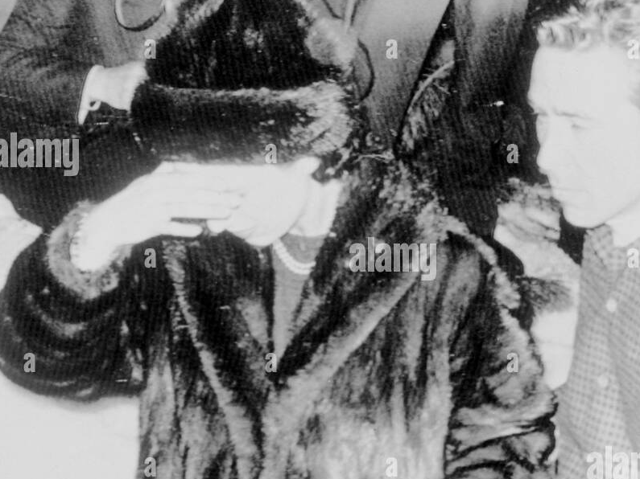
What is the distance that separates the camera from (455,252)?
89.4 inches

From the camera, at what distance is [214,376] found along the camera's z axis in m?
2.25

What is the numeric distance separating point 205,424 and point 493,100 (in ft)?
2.87

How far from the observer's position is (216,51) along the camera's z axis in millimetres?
2244

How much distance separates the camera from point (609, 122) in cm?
219

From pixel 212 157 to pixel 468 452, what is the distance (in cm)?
78

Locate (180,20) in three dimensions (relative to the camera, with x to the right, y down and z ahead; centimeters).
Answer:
(-28, -43, 230)

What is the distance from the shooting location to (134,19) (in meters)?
2.33

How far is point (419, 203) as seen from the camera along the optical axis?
230cm

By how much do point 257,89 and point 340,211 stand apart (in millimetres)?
293

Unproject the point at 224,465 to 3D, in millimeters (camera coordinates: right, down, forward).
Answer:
(-190, 449, 2241)

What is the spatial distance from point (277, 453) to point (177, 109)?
710 millimetres

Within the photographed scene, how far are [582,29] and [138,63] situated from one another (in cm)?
89

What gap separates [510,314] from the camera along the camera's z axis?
2.25 m

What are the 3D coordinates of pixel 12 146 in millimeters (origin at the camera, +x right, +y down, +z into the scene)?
(-628, -189, 2376)

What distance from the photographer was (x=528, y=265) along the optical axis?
89.6 inches

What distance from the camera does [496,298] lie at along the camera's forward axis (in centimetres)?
225

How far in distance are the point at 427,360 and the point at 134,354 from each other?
59 cm
